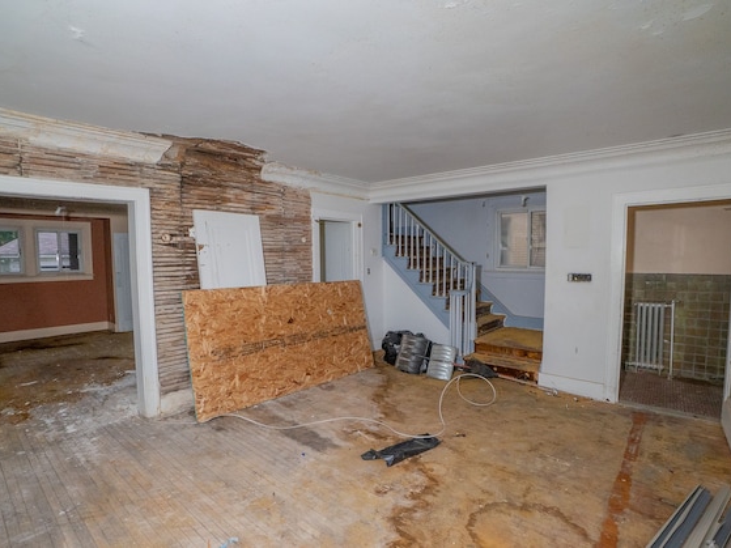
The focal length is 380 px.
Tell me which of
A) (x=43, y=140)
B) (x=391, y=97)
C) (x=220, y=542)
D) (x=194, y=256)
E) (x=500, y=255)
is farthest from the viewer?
(x=500, y=255)

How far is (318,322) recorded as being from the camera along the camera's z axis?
459cm

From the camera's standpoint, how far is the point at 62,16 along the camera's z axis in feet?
5.13

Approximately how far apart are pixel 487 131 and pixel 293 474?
2.97 meters

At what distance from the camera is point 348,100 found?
7.97ft

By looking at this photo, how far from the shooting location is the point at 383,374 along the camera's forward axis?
190 inches

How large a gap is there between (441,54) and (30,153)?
3.07 meters

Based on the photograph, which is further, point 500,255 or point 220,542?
point 500,255

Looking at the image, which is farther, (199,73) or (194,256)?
(194,256)

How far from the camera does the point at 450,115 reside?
2.70 meters

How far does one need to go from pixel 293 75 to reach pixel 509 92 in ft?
4.25

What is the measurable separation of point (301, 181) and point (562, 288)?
3.27 metres

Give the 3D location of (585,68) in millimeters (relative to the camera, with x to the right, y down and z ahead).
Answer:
(1169, -1093, 1993)

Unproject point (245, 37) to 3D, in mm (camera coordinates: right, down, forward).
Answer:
(-545, -1073, 1717)

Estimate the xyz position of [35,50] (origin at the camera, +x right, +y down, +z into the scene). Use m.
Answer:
(-1.59, -1.08, 1.84)

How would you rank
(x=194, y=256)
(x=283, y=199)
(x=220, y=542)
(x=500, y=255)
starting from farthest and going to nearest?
(x=500, y=255)
(x=283, y=199)
(x=194, y=256)
(x=220, y=542)

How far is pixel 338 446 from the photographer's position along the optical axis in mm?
2978

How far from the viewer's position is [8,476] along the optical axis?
2.62 meters

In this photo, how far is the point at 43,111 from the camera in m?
2.68

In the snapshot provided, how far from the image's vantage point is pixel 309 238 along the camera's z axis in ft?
15.9

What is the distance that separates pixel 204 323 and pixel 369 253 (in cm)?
276

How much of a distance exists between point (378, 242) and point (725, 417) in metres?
4.32

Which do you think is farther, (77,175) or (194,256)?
(194,256)
